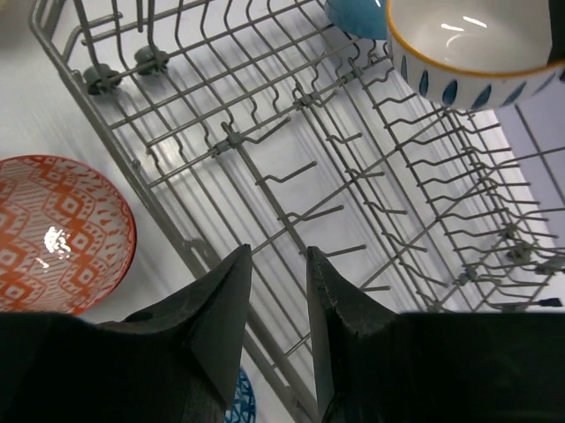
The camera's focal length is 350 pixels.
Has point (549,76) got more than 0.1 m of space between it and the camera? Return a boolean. true
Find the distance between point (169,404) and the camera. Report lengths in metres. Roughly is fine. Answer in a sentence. That's 0.06 m.
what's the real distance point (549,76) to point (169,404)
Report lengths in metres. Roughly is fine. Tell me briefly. About 0.22 m apart.
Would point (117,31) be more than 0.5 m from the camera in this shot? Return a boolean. false
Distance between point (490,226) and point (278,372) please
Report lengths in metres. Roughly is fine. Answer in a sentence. I'd say 0.36 m.
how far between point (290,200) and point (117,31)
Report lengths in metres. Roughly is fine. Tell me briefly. About 0.24 m apart.
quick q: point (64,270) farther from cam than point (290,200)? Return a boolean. false
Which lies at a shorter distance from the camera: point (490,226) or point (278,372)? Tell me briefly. Looks like point (278,372).
